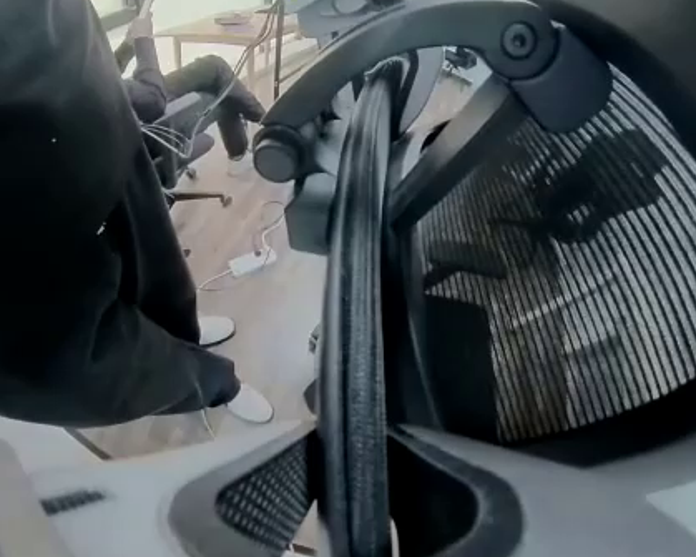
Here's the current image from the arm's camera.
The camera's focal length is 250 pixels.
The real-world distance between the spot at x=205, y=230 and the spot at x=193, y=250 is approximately 0.16 m.
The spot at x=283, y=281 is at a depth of 1.39 m.
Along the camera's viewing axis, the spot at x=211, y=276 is 1.41 m out.
